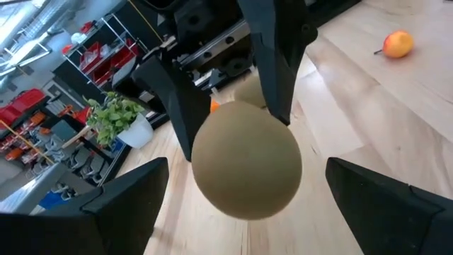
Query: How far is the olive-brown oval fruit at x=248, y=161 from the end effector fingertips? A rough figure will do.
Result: 2cm
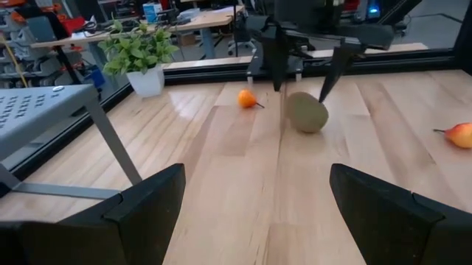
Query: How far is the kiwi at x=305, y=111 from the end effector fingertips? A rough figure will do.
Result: 27cm
